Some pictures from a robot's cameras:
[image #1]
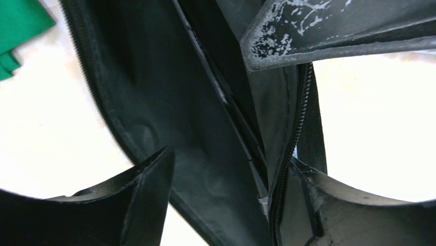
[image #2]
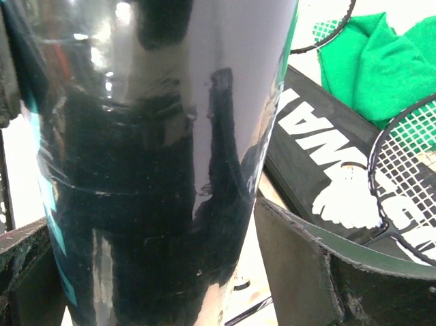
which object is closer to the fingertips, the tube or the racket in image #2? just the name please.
The tube
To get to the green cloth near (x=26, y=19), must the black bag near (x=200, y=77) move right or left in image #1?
Left
